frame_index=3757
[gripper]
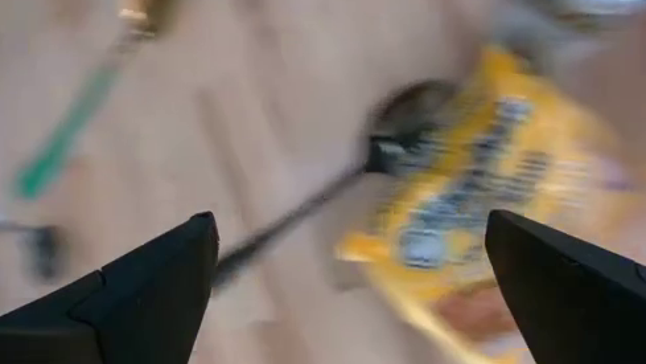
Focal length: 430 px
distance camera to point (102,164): 29.1 cm
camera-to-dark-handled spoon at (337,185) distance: 26.5 cm
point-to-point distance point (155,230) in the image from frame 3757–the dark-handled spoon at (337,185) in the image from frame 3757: 12.5 cm
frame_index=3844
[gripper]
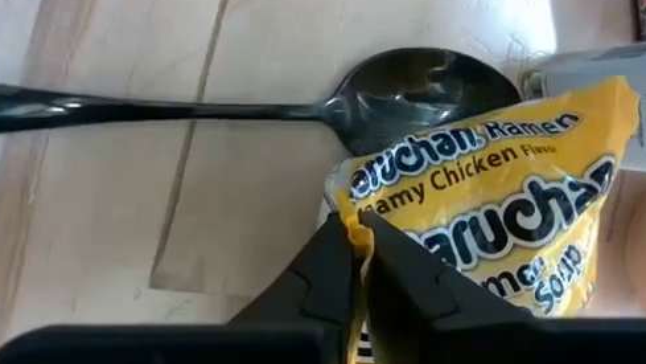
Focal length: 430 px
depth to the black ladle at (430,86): 14.7 cm
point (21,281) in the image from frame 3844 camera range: 11.5 cm
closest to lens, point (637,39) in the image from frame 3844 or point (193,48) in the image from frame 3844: Point (193,48) in the image from frame 3844
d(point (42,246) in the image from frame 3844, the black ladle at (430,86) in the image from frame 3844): 12.7 cm
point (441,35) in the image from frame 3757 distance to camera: 25.3 cm
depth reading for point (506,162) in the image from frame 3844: 12.1 cm
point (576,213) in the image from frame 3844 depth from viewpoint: 11.9 cm
